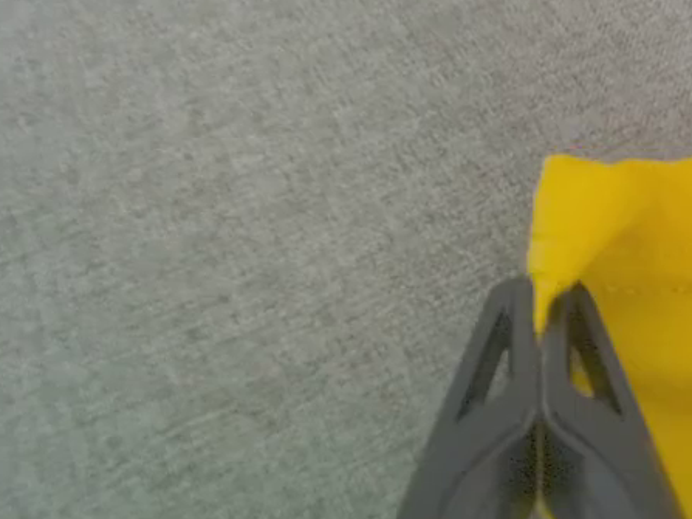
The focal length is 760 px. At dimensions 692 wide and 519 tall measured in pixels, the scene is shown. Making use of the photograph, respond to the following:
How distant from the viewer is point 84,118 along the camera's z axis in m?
0.142

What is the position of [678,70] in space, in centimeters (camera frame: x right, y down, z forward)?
(5.6, -3.3, 12.1)

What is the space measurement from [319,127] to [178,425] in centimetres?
5.0

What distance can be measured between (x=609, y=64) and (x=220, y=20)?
7.1 cm

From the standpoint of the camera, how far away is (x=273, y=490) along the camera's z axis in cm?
11.0

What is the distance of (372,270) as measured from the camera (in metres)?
0.119

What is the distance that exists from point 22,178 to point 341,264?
55 mm

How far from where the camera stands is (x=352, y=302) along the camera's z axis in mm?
118

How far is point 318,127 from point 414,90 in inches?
0.67

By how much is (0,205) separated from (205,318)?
0.133 feet

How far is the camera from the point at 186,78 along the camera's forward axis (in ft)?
0.463

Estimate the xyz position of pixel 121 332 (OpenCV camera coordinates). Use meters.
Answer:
(-0.031, 0.010, 0.124)

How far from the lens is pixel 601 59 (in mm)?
125

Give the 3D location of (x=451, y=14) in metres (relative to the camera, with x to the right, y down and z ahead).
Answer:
(0.018, -0.044, 0.135)

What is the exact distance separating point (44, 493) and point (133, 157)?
52mm

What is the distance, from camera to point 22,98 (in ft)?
0.479

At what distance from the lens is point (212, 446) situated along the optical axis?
114 mm

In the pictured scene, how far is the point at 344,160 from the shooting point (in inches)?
5.04
